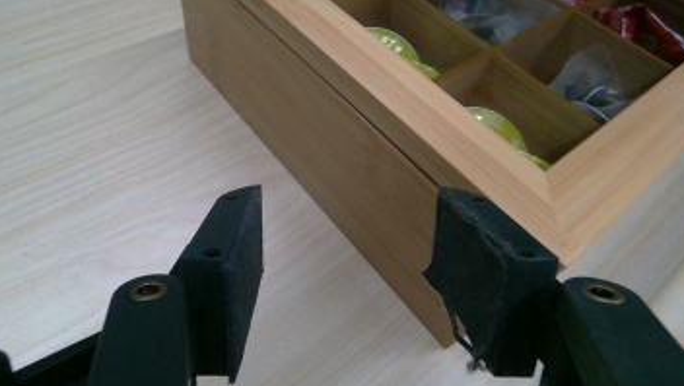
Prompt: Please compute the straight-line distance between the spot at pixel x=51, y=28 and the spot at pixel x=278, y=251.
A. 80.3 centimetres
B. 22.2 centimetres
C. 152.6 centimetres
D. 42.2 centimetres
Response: B

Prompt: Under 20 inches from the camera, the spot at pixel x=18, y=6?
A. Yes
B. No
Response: A

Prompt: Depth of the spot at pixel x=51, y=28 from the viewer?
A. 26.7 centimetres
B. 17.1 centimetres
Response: A

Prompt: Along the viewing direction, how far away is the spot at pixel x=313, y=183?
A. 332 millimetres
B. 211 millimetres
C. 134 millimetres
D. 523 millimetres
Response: B

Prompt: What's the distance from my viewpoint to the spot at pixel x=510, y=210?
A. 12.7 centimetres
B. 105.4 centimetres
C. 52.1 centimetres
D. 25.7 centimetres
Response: A

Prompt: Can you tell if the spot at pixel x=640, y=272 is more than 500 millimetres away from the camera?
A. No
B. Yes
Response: A

